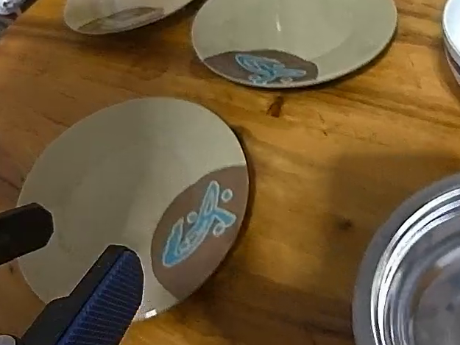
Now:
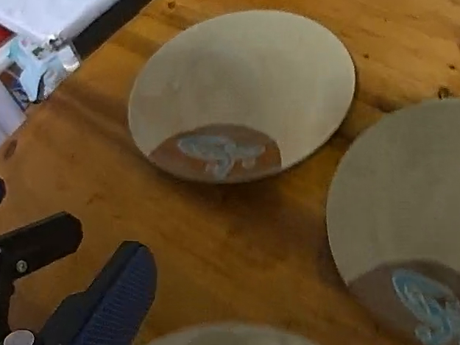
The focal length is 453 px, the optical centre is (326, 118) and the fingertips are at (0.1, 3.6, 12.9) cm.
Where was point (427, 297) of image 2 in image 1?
[260, 63]
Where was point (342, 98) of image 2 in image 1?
out of view
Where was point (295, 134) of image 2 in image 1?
[174, 1]
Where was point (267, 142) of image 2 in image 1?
[156, 9]
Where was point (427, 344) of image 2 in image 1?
[258, 84]
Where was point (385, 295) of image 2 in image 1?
[229, 64]
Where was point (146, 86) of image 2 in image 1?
[76, 0]
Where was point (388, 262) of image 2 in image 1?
[233, 51]
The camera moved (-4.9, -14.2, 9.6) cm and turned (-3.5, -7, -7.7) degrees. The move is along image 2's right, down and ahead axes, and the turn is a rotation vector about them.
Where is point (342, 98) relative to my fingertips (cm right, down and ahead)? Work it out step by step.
Same point in image 1: out of view, so can't triangulate
Estimated depth ≈ 27.4 cm
Right of the camera = (x - centre x) * depth / focal length = (342 - 326) * 27.4 / 453 = 1.0 cm
Down from the camera = (y - centre y) * depth / focal length = (98 - 118) * 27.4 / 453 = -1.2 cm
From the fingertips = (right, down, depth) - fingertips = (1.0, -1.2, 27.4) - (0.1, 3.6, 12.9) = (0.9, -4.8, 14.5) cm
Would closing now pinch that exact spot? no
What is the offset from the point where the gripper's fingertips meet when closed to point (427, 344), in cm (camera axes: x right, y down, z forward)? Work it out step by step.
Same point in image 1: (258, 84)
Lens distortion: too large to triangulate
Estimated depth ≈ 17.8 cm
Right of the camera ≈ 4.5 cm
Down from the camera ≈ 10.0 cm
From the fingertips = (right, down, depth) - fingertips = (4.5, 10.0, 17.8) - (0.1, 3.6, 12.9) = (4.4, 6.4, 4.9) cm
Would closing now pinch that exact spot? no
